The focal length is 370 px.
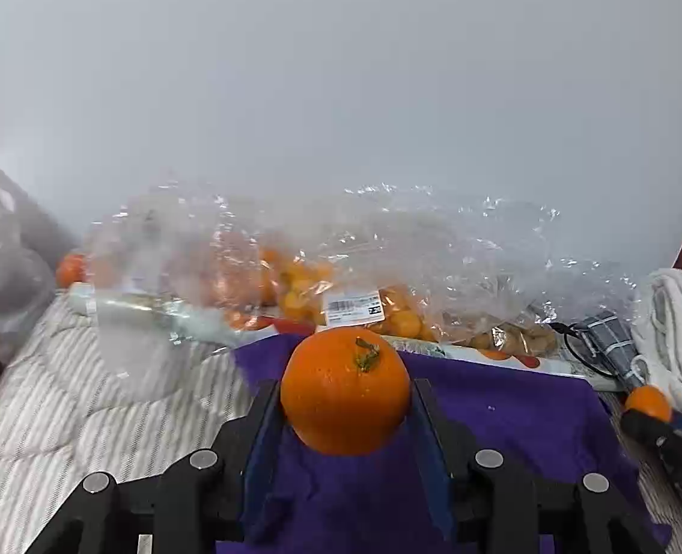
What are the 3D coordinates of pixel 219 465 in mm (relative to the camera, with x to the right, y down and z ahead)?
(-28, 42, 72)

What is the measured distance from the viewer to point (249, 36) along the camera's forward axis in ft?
1.052

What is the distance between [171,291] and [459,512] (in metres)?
0.298

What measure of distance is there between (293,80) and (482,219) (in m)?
0.248

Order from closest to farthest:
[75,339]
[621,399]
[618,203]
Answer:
[75,339] → [621,399] → [618,203]

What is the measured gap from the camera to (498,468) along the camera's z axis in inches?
2.72

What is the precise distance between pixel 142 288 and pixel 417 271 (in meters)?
0.274

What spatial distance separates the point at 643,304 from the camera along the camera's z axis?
402mm

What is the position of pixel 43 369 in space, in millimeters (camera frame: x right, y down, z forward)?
(-260, 76, 238)

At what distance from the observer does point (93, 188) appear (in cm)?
39.2

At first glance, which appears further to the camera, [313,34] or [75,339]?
[313,34]

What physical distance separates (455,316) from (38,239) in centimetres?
54.6

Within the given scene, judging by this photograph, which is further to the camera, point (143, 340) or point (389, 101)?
point (389, 101)

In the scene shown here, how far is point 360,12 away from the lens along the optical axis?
314mm

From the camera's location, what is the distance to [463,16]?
1.030 feet

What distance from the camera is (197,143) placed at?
1.235 ft

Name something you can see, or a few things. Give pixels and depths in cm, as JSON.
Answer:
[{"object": "purple towel", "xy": [520, 429], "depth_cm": 29.5}, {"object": "striped bed cover", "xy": [69, 418], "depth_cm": 21.3}]

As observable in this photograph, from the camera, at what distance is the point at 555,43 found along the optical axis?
32.3 cm
